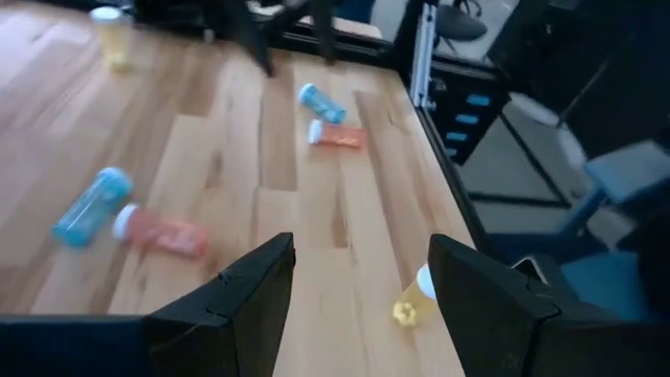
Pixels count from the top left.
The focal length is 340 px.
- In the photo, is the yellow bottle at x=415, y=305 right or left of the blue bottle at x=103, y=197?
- right
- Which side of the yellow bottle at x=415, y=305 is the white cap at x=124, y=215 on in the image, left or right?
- left
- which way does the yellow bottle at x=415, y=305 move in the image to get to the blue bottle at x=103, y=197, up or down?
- up
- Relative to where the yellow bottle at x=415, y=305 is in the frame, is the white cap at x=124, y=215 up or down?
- up
